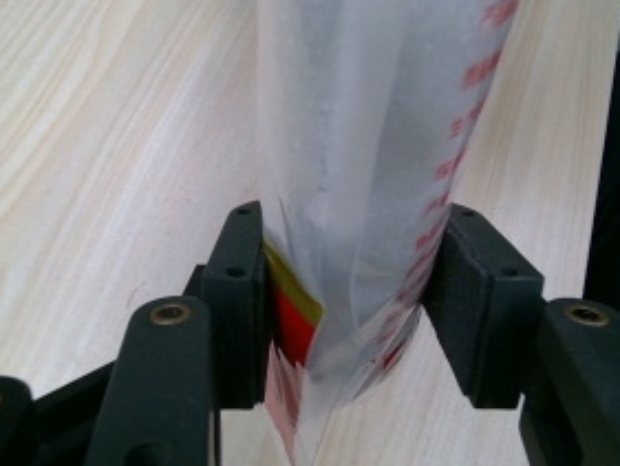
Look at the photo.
I want to know how far the puffed bag located at column 371, row 142 is from the camera. Tell me briefly. Answer: 0.060 meters from the camera.
Tell me the distance from the viewpoint to point column 95, row 175. Tell me briefly. Answer: Approximately 0.224 meters.
From the camera's point of view, is point column 38, row 65 or point column 554, row 248 farther away? Answer in a sentence. Answer: Point column 38, row 65 is deeper.
From the camera's point of view, which is nearer: point column 376, row 224 or point column 109, row 40? Tell me briefly. Answer: point column 376, row 224
